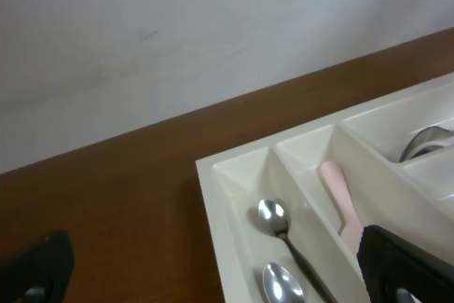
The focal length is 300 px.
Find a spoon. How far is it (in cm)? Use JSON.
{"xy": [282, 288], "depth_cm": 23.7}
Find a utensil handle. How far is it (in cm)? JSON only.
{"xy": [301, 260], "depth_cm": 27.2}
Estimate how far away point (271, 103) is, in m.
0.557
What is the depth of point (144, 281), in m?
0.303
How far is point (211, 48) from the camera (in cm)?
57.4
